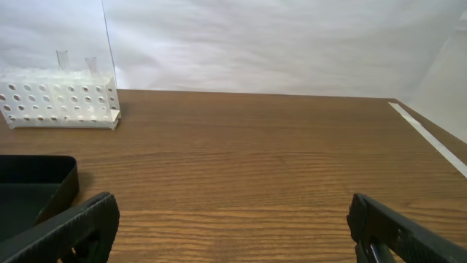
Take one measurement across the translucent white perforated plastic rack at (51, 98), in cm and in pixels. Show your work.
Physical size ≈ 10.0 cm
Opposite edges: (59, 127), (60, 70)
Apparent size = √((60 − 59)² + (127 − 70)²) = 57 px
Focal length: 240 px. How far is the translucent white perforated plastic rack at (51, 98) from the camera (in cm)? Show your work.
Depth = focal length × physical size / apparent size = 240 × 10.0 / 57 = 42.1 cm
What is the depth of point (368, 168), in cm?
40.5
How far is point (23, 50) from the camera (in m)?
0.527
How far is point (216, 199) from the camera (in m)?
0.320
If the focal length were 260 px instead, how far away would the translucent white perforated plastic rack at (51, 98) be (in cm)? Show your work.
Depth = focal length × physical size / apparent size = 260 × 10.0 / 57 = 45.6 cm
